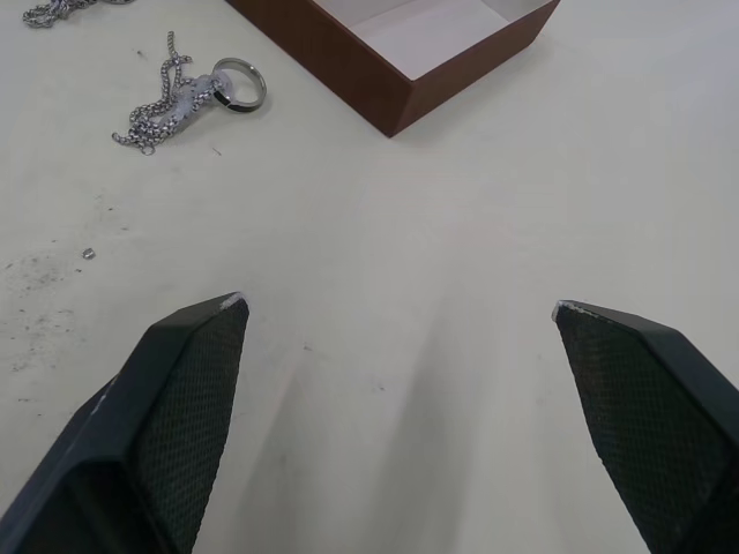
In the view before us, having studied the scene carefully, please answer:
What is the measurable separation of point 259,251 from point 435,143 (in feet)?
0.34

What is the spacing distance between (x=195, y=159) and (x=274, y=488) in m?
0.11

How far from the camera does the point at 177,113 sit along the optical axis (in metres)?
0.16

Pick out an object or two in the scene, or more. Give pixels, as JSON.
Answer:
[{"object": "ring", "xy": [241, 106]}]

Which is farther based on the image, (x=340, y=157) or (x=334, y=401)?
(x=340, y=157)

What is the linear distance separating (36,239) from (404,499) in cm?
12.9

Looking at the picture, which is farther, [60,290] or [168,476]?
[60,290]

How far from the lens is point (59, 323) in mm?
120

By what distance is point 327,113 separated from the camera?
7.59 inches

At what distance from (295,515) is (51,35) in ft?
0.62

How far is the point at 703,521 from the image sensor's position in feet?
0.20

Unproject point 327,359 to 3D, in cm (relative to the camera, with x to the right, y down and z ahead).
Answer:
(-1.2, 2.6, 13.8)

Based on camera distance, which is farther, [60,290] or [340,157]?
[340,157]

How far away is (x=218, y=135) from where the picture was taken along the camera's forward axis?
167 millimetres

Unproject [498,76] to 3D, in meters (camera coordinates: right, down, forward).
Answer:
(0.073, -0.112, 0.251)

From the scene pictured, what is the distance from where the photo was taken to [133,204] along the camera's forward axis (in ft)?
0.47

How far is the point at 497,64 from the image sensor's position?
0.25 m

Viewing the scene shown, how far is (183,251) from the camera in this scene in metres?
0.14
